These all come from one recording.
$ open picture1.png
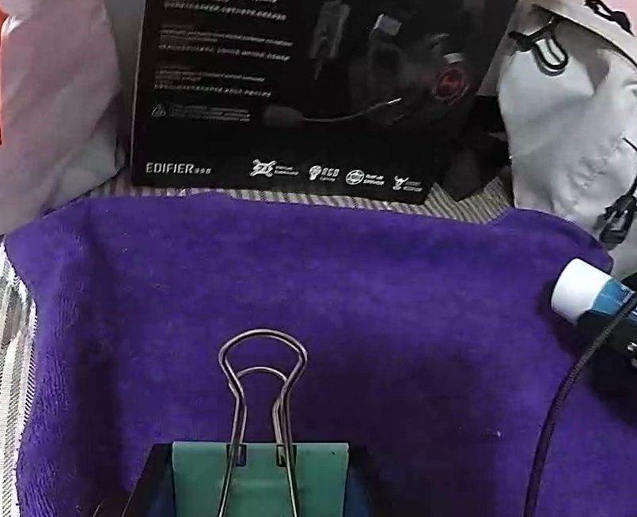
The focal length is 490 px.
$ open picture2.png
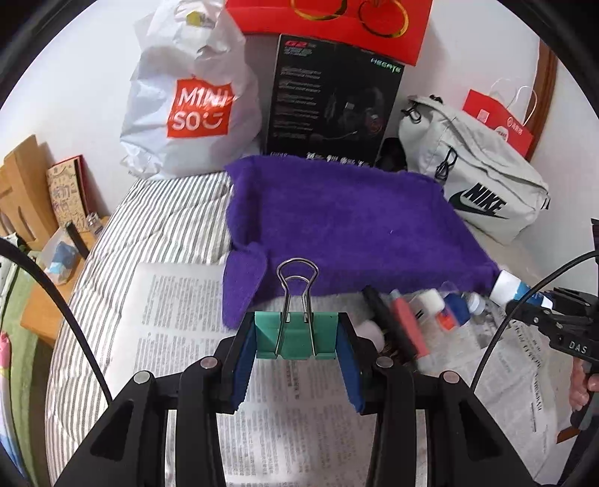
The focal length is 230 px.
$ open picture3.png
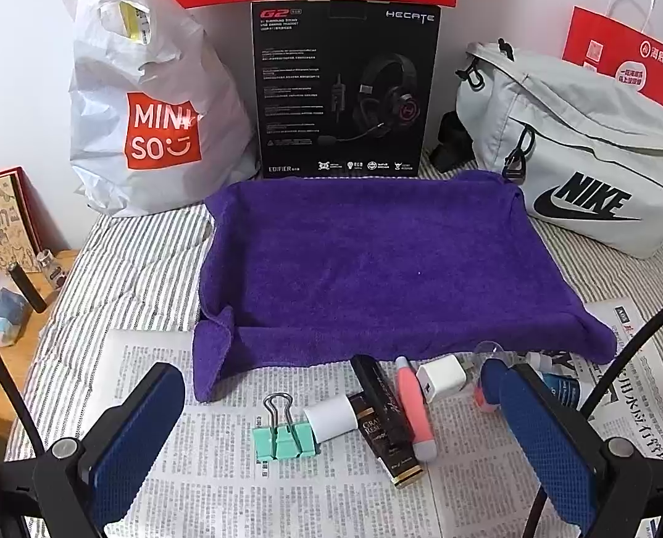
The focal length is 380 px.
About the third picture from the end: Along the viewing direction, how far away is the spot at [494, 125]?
As far as I can tell, the spot at [494, 125] is 39.7cm from the camera.
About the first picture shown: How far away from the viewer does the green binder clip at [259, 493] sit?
From the lens, the green binder clip at [259, 493] is about 10.0cm away.
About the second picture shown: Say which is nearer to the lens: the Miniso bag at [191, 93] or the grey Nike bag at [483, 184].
Of the Miniso bag at [191, 93] and the grey Nike bag at [483, 184], nearest the camera position is the Miniso bag.
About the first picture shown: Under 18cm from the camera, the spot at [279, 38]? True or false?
False
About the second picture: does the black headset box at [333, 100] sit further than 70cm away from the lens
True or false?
False
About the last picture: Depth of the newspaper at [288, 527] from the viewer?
The depth of the newspaper at [288, 527] is 20.9cm.
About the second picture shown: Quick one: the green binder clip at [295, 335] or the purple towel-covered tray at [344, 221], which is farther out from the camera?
Given the purple towel-covered tray at [344, 221] and the green binder clip at [295, 335], the farther one from the lens is the purple towel-covered tray.
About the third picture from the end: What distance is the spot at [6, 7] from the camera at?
The distance between the camera and the spot at [6, 7] comes out to 12.2cm.
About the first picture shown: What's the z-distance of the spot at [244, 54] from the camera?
The distance between the camera and the spot at [244, 54] comes out to 24.4cm.
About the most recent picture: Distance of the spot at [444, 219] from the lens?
The distance between the lens and the spot at [444, 219] is 42.6cm.
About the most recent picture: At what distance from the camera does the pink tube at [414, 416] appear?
As far as I can tell, the pink tube at [414, 416] is 25.8cm from the camera.
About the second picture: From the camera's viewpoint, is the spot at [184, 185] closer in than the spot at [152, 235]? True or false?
False
